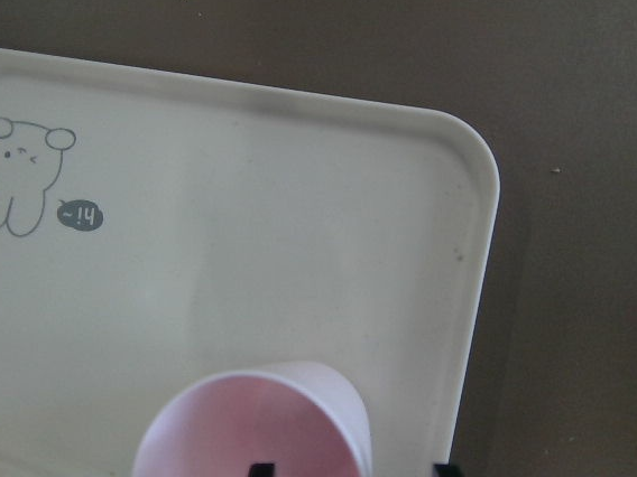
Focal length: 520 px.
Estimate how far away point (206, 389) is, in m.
0.23
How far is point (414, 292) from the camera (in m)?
0.23
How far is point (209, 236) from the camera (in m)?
0.26
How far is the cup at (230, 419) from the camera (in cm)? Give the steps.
Actual size ≈ 8.9 cm
Edge pixels: (155, 419), (367, 419)
Size in pixels = 367 − 155 = 212 px
Depth = focal length × actual size ÷ size in pixels = 520 × 8.9 ÷ 212 = 21.8 cm
